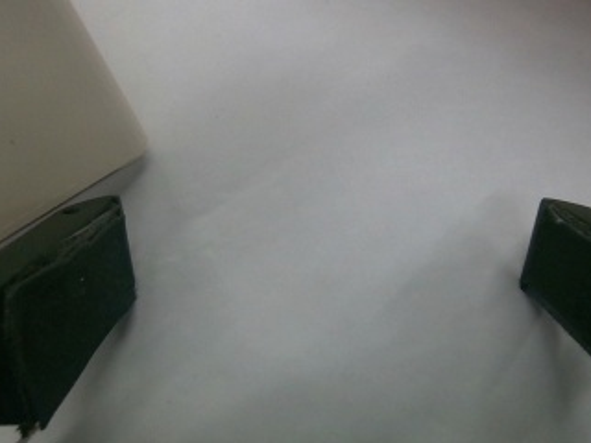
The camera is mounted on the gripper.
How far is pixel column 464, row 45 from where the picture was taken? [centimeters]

12.8 centimeters

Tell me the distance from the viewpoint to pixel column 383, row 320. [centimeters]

9.2 centimeters

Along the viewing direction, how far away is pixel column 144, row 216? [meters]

0.102 meters

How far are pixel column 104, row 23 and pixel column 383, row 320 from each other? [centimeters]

12.4 centimeters

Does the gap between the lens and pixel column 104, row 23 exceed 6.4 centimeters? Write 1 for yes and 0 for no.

1

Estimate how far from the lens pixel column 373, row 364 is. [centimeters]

8.9 centimeters

